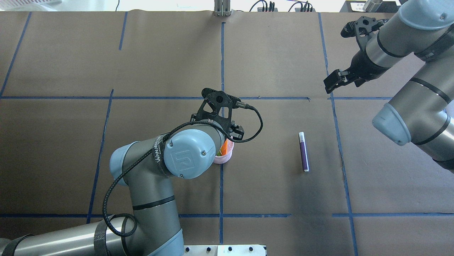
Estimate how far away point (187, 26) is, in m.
1.014
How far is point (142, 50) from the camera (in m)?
0.967
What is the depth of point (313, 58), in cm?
96.9
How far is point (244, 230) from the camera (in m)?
0.740
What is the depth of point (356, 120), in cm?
86.8
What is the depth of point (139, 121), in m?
0.863
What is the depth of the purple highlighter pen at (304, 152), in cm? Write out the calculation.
Real size ≈ 13.5 cm
Endpoints: (301, 132), (306, 172)
Apparent size = √((306 − 301)² + (172 − 132)²) = 40 px
Focal length ≈ 250 px
Distance from the camera = focal length × real size / apparent size = 250 × 13.5 / 40 = 84.4 cm
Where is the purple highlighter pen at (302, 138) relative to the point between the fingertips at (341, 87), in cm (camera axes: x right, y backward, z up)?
-7.3, -13.1, -15.1
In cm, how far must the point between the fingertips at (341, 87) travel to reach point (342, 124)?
20.2
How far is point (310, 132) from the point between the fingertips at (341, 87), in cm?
20.2
